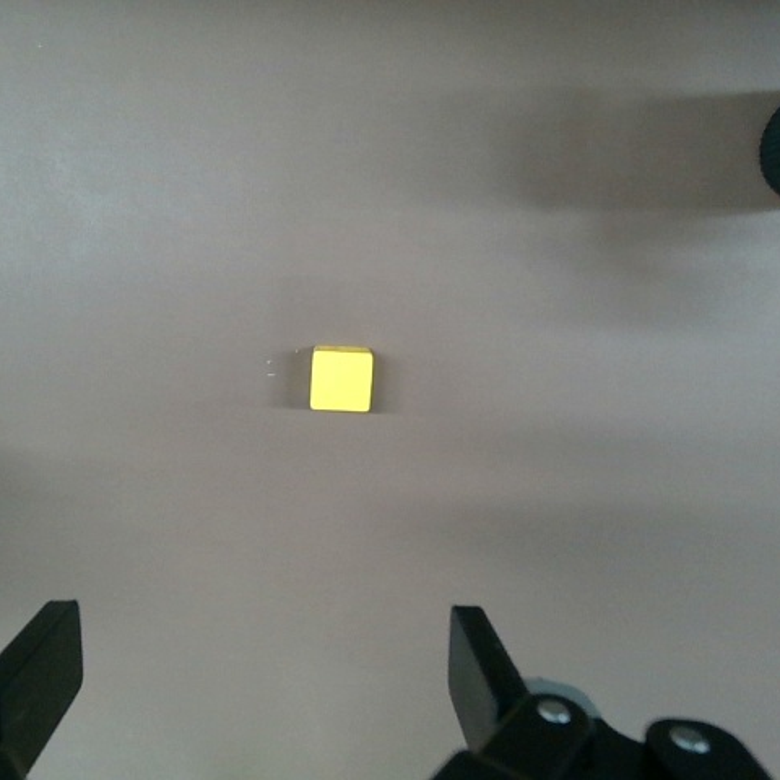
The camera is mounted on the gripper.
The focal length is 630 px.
Q1. Compute the lateral displacement of the yellow block at (343, 369) from the center of the fingertips. Answer in a sentence.
A1. The lateral move that lines the hand up with the yellow block at (343, 369) is 40 millimeters to the right.

Q2. How far should I advance the hand so its fingertips are level with the yellow block at (343, 369)? Answer in a sentence.
A2. The remaining forward travel before the fingers are even with the yellow block at (343, 369) is 362 millimeters.

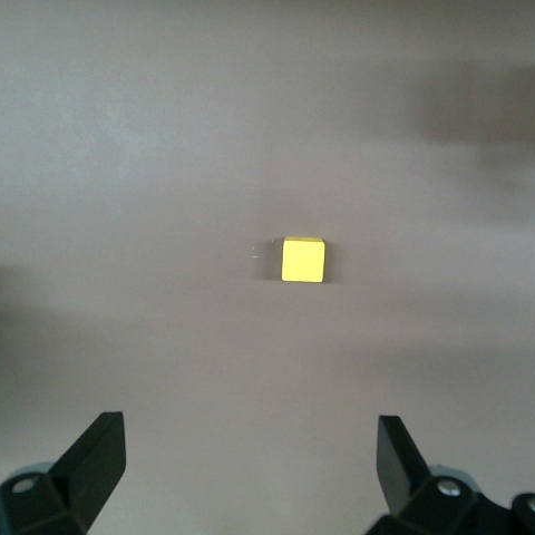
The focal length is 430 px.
Q3. Compute the lateral displacement of the yellow block at (304, 253) from the center of the fingertips. Answer in a sentence.
A3. The lateral move that lines the hand up with the yellow block at (304, 253) is 40 millimeters to the right.

Q4. How far should I advance the hand so its fingertips are level with the yellow block at (304, 253)? Answer in a sentence.
A4. The remaining forward travel before the fingers are even with the yellow block at (304, 253) is 362 millimeters.

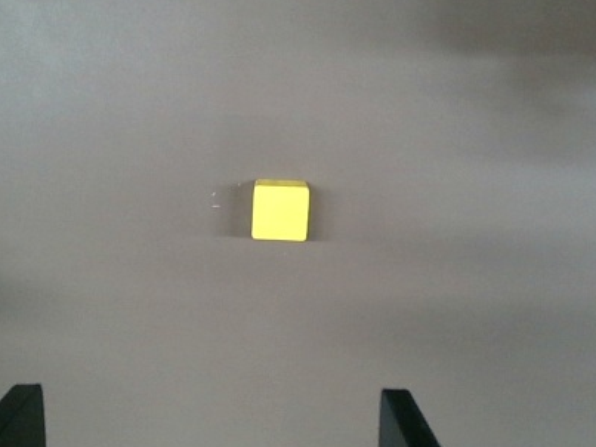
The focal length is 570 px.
Q5. Compute the lateral displacement of the yellow block at (283, 200) from the center of the fingertips. Answer in a sentence.
A5. The lateral move that lines the hand up with the yellow block at (283, 200) is 39 millimeters to the right.

Q6. How far should I advance the hand so its fingertips are level with the yellow block at (283, 200)? Answer in a sentence.
A6. The remaining forward travel before the fingers are even with the yellow block at (283, 200) is 355 millimeters.

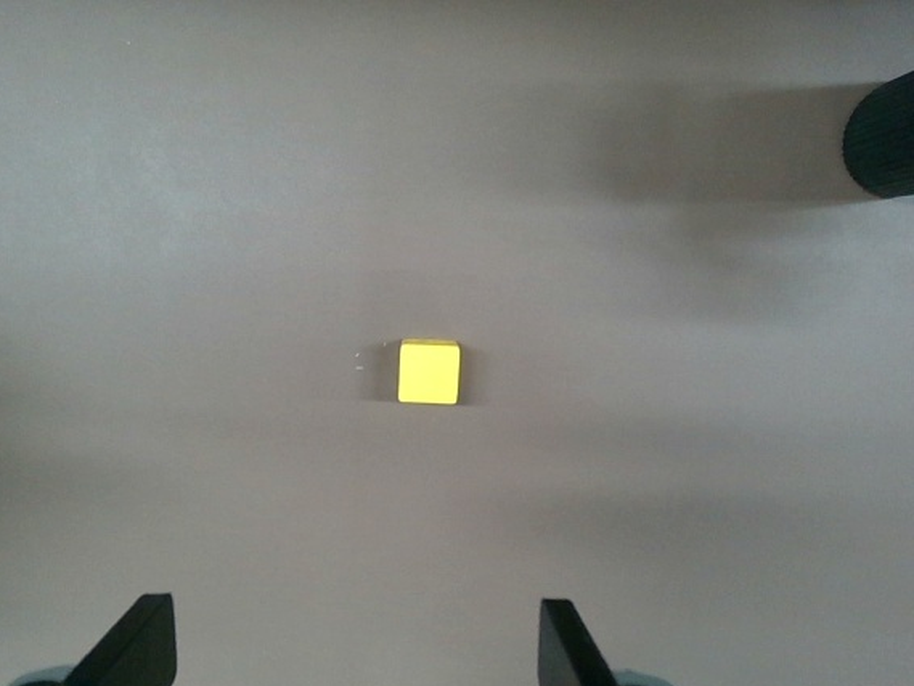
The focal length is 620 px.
Q7. Compute the lateral displacement of the yellow block at (429, 362) from the center of the fingertips. Answer in a sentence.
A7. The lateral move that lines the hand up with the yellow block at (429, 362) is 36 millimeters to the right.

Q8. How far should I advance the hand so its fingertips are level with the yellow block at (429, 362)? Answer in a sentence.
A8. The remaining forward travel before the fingers are even with the yellow block at (429, 362) is 362 millimeters.

